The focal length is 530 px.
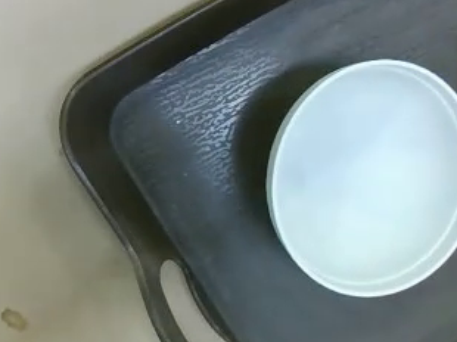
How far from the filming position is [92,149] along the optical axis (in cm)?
25.2

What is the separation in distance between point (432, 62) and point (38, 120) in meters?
0.224

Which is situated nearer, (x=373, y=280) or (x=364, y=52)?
(x=373, y=280)

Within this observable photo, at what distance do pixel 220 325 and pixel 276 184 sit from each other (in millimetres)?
107

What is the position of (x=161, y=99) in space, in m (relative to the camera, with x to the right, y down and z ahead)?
(-0.034, -0.037, 0.269)

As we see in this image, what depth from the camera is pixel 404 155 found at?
0.930 feet

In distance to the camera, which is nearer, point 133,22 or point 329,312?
point 133,22

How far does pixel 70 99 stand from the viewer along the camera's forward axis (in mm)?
233

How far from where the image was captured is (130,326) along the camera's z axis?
0.289 metres

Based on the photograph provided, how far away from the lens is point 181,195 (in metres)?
0.279

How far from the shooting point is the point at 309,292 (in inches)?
12.07

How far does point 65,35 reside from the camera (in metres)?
0.257

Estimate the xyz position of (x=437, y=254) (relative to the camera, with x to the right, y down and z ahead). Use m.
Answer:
(0.109, 0.041, 0.261)

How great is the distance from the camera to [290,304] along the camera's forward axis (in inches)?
12.02

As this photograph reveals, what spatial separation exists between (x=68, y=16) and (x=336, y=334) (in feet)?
0.786

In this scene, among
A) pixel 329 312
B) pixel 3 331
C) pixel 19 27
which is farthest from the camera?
pixel 329 312

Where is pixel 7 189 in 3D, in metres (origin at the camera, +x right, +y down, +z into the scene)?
(-0.114, 0.008, 0.262)

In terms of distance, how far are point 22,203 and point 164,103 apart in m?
0.090

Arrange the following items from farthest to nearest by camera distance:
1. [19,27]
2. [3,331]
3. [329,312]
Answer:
1. [329,312]
2. [3,331]
3. [19,27]

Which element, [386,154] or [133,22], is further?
[386,154]

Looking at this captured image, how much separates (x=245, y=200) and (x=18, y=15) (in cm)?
15.4

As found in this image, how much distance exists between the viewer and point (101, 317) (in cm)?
28.4

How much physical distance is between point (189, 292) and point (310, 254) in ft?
0.237
